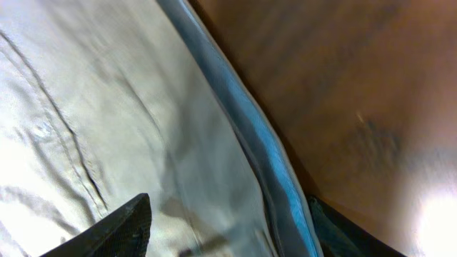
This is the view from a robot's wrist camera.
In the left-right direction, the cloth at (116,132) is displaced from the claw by 64 millimetres left.
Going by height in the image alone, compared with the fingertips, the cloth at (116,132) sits higher.
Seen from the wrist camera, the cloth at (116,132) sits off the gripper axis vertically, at 13 millimetres up.
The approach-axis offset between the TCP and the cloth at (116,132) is 49 millimetres.
